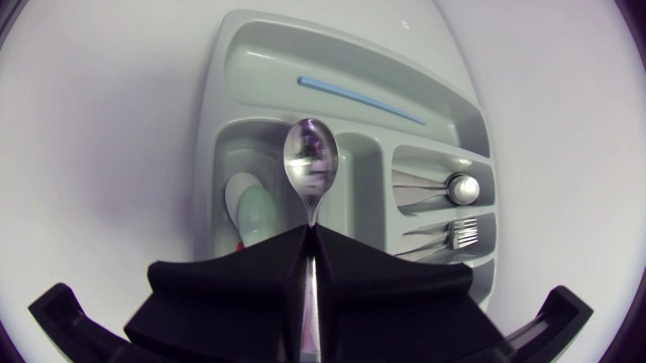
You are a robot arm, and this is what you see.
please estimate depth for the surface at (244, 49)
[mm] About 156 mm
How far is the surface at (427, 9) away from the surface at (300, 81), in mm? About 501 mm
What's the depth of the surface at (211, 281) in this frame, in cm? About 3.5 cm
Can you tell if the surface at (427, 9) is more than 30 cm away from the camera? Yes
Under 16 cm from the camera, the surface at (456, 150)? No
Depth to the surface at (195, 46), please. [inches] About 5.7 in
